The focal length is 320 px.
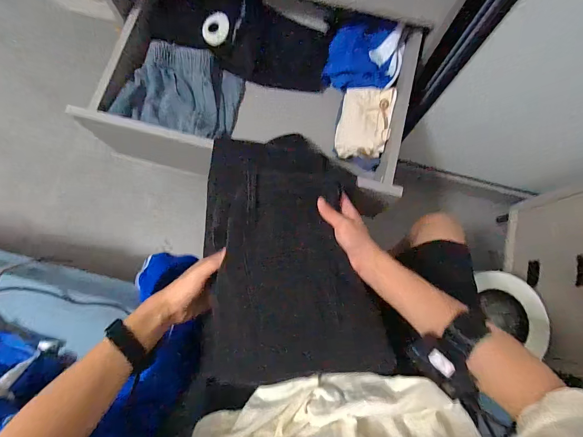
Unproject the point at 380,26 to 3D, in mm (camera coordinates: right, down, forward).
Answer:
(215, -463, 761)

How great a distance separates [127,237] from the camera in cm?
105.4

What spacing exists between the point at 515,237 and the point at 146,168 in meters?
1.224

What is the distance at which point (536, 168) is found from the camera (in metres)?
0.980

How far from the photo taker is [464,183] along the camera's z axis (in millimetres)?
1220

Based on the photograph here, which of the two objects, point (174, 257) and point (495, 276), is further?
point (495, 276)

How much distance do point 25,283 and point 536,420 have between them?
2.390 feet

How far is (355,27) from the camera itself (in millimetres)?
784

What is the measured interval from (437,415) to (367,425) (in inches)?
3.50

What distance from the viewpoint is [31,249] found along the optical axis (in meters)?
1.258

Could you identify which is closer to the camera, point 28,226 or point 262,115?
point 262,115

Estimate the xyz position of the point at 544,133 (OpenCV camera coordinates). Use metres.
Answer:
(0.750, -0.250, 0.935)

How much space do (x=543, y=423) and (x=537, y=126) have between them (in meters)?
0.955

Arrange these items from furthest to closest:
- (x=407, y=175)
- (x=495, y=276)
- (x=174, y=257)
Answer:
1. (x=407, y=175)
2. (x=495, y=276)
3. (x=174, y=257)

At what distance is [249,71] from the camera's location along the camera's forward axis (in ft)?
2.675

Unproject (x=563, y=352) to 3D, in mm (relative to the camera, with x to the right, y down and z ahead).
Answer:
(721, 356, 838)

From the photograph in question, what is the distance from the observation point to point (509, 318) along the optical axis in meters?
0.827

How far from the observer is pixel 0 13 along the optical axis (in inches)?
63.44

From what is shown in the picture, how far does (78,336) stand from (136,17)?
672 mm

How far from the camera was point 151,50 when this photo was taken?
0.731 m

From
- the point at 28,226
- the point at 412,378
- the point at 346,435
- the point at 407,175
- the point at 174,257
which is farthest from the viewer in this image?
the point at 28,226

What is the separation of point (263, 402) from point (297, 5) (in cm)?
86.3
